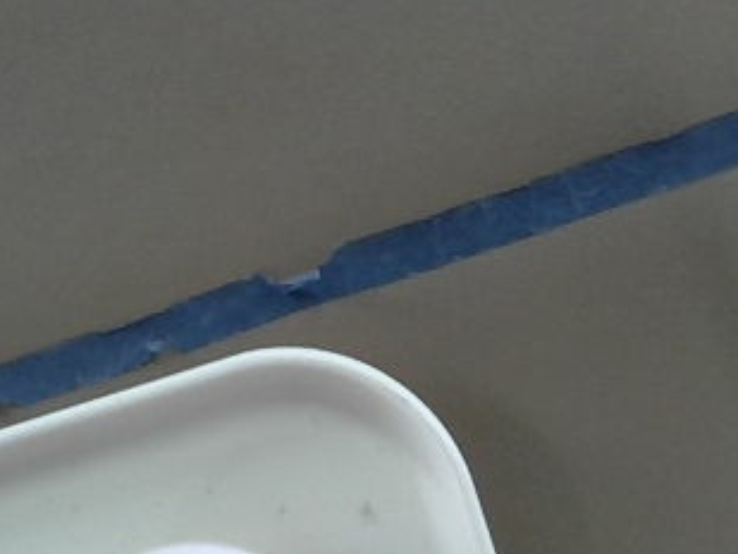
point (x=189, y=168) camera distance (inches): 8.7
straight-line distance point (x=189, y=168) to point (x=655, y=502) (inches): 4.4
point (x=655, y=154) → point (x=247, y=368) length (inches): 3.5
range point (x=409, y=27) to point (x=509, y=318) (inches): 2.4
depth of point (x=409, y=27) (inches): 8.6
